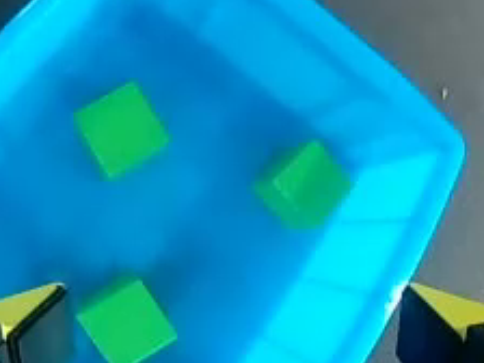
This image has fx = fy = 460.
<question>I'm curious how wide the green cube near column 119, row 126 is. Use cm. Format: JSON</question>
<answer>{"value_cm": 2.9}</answer>
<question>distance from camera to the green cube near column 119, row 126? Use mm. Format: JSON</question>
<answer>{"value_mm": 173}</answer>
